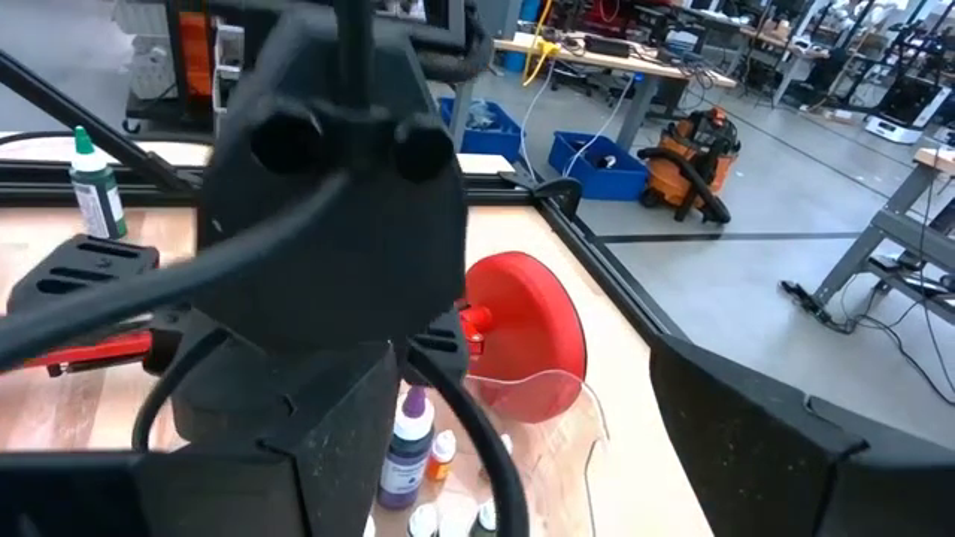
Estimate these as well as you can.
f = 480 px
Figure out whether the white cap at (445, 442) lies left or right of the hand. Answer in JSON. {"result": "left"}
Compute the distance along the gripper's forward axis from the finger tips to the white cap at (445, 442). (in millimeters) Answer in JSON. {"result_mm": 198}
